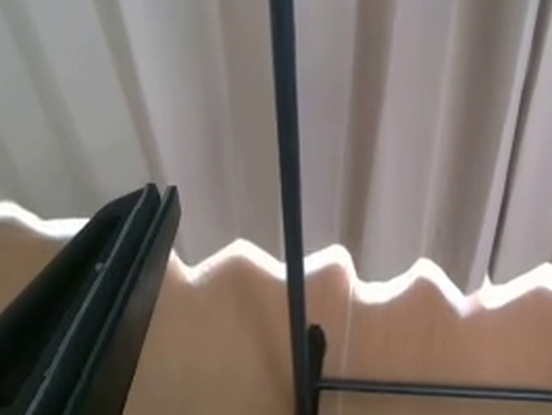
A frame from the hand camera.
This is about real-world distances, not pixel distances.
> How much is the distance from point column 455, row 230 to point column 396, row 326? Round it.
0.2m
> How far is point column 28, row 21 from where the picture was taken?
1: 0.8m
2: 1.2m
2
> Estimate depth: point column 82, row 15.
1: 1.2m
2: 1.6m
1
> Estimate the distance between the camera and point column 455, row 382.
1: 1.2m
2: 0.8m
1
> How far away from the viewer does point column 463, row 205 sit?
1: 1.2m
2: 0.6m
1
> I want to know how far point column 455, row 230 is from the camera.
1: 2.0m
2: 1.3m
2
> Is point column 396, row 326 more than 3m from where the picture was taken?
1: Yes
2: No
2
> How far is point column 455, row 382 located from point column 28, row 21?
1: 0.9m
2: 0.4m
1
